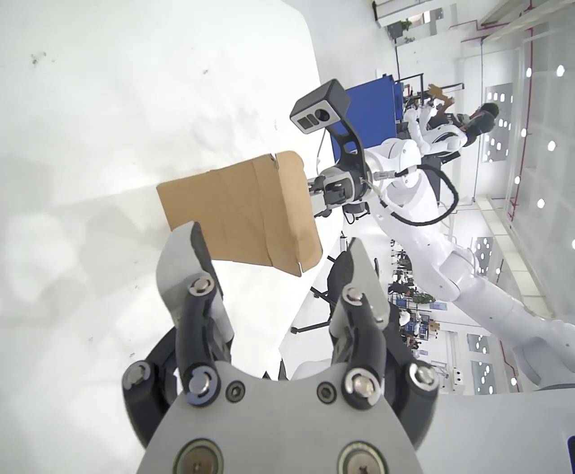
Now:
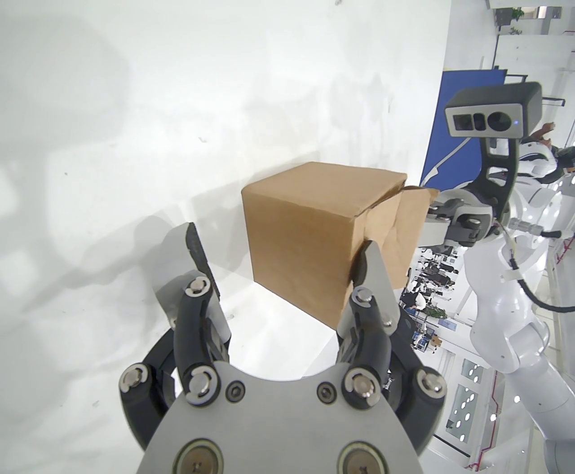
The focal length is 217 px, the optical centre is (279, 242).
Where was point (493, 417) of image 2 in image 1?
[513, 381]
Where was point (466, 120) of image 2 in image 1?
[307, 121]
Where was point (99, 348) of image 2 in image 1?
[89, 292]
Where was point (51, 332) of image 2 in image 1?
[58, 276]
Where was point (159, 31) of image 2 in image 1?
[98, 112]
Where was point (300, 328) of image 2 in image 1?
[255, 300]
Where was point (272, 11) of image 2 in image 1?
[160, 88]
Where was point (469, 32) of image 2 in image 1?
[368, 53]
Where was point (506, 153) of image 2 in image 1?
[346, 131]
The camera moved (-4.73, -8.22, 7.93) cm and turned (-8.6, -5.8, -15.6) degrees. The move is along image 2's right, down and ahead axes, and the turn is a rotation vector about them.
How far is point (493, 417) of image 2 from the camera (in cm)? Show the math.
Match in image 1: (513, 381)
Lens distortion: too large to triangulate
Depth: about 465.3 cm
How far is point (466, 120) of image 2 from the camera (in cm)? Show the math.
Match in image 1: (307, 121)
Lens distortion: too large to triangulate
Depth: about 17.7 cm
